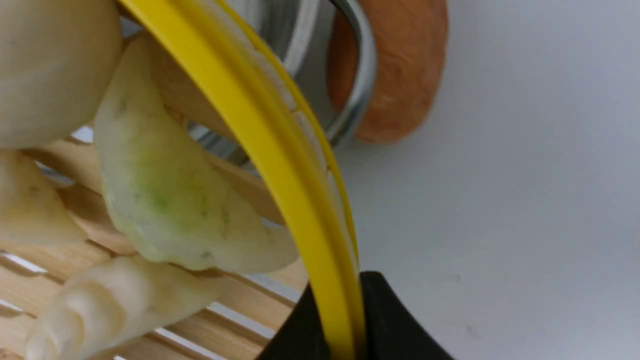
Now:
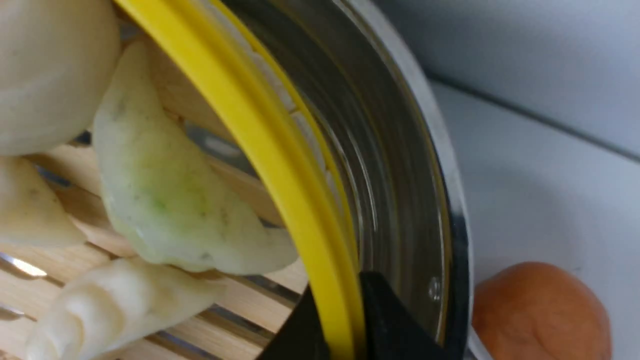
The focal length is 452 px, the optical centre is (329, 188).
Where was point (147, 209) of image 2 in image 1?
moved
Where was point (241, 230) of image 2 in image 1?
moved
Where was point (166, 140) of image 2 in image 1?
moved
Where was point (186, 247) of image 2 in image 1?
moved
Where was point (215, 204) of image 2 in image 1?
moved
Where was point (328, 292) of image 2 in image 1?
moved
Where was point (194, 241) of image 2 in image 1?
moved
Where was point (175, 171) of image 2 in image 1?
moved
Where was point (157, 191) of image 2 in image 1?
moved
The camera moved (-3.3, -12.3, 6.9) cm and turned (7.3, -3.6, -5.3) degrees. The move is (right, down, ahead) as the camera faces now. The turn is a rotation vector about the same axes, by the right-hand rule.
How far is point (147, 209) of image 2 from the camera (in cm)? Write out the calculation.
Match in image 1: it moved, so can't triangulate
Depth ≈ 12.0 cm
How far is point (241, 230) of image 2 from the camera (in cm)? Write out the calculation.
Match in image 1: it moved, so can't triangulate
Depth ≈ 12.7 cm
